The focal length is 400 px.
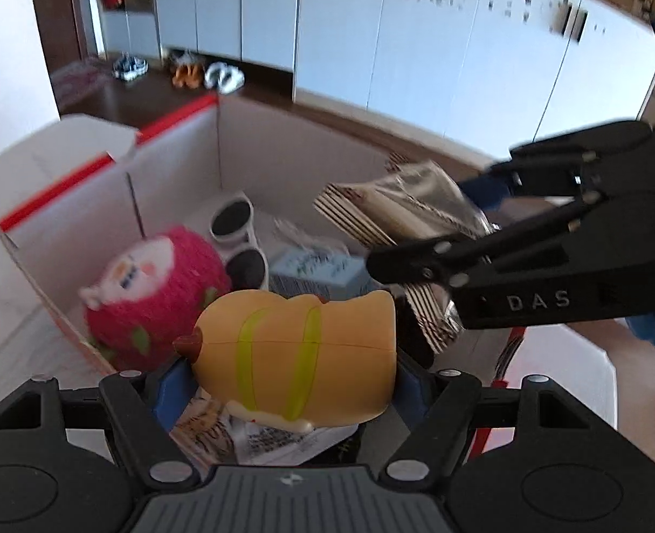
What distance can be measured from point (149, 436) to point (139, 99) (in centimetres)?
245.4

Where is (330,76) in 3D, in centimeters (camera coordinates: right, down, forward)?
(3.0, -94.6, 185.8)

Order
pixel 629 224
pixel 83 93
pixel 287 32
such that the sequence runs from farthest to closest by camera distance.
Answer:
1. pixel 83 93
2. pixel 287 32
3. pixel 629 224

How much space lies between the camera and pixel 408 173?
19.4 cm

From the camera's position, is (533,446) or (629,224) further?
(629,224)

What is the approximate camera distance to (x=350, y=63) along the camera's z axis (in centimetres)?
176.5

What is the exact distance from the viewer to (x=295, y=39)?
1.785m

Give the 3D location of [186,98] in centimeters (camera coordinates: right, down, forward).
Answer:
(-79.0, -96.2, 206.0)

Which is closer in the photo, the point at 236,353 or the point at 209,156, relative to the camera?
the point at 236,353

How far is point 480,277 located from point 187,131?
0.260 metres

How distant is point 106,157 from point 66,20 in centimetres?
299.8

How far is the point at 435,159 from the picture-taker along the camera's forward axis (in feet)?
6.003

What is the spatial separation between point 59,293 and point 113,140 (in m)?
0.262

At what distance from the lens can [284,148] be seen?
0.990ft

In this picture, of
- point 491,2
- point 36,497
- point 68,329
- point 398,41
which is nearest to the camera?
point 36,497

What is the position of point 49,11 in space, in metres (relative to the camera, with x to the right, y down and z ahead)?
(-1.887, -1.782, 1.866)

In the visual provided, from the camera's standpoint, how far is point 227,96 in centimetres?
29.9

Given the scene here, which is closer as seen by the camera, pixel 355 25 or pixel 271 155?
pixel 271 155

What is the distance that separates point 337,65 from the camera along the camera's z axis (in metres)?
1.796

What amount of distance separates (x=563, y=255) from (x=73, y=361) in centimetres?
30.1

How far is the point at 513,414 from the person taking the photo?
8.7 centimetres

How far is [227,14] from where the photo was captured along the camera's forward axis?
1818 mm

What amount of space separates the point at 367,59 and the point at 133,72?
1.546 meters
